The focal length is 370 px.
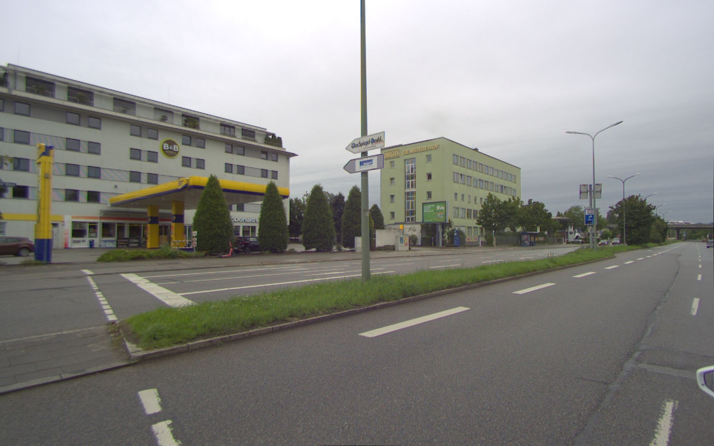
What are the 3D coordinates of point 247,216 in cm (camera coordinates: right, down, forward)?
(-1716, -132, 5599)

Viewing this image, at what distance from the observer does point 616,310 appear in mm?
7366

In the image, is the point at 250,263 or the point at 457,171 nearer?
the point at 250,263

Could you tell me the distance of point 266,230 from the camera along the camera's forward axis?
2833 centimetres

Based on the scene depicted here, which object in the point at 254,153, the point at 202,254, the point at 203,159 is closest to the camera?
the point at 202,254

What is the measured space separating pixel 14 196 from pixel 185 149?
18.1m

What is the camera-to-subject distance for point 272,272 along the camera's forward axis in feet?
45.3

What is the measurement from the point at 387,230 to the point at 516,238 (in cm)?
2816

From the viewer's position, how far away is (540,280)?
11.8 meters

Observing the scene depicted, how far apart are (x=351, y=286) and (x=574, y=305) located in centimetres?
476

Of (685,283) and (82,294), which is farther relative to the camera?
(685,283)

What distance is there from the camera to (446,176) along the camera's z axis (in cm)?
6775

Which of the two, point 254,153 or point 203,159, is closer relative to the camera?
point 203,159

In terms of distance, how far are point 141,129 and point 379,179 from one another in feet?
144

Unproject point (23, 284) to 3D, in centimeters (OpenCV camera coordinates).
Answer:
(-983, 167, 1072)

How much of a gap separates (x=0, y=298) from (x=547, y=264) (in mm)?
18199

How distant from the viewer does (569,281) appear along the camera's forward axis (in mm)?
11724

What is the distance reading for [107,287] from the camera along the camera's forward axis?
397 inches

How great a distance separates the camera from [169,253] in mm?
22563

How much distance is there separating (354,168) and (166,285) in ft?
20.6

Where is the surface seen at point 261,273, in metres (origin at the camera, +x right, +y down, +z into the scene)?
(-3.65, 1.73, 13.70)

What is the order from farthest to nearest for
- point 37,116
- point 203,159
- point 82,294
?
point 203,159 > point 37,116 > point 82,294

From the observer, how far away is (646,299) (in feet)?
28.6
